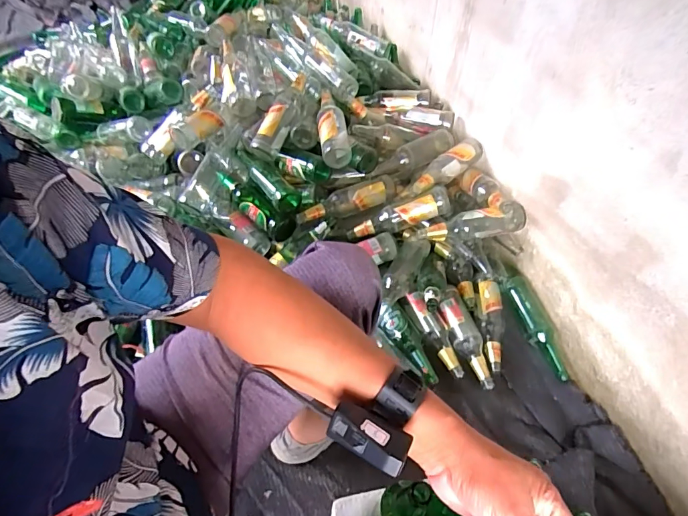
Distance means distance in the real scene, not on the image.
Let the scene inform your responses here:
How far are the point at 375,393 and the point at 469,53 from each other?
37.87 inches

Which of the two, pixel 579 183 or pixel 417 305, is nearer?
pixel 579 183

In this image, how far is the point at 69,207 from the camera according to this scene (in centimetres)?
26.5

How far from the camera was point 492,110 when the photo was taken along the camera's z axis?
1.026 metres

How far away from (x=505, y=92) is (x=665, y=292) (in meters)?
0.548

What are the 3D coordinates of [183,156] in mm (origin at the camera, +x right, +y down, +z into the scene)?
(-403, -254, 1071)

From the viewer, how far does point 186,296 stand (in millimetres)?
355

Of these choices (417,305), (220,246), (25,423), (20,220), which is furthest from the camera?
(417,305)

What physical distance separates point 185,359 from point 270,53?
952mm

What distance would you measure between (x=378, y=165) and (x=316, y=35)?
419mm

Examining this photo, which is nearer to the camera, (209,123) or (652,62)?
(652,62)

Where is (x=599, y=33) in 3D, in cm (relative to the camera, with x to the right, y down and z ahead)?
(43.5, -38.2, 69.7)

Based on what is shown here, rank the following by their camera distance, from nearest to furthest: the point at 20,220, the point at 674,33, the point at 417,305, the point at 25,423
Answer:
1. the point at 25,423
2. the point at 20,220
3. the point at 674,33
4. the point at 417,305

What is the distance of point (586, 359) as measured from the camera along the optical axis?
35.45 inches

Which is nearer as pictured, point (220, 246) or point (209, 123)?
point (220, 246)

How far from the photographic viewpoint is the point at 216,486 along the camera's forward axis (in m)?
0.456

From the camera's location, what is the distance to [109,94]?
1.255 meters

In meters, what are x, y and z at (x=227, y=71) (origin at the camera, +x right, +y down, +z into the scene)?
(-0.307, -0.494, 1.128)

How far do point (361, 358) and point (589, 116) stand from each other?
67.2 cm

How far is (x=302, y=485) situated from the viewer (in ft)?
2.694

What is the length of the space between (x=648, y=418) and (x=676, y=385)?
0.111 meters

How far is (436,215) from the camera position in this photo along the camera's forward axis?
1.007 m

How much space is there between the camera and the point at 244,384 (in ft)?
1.477
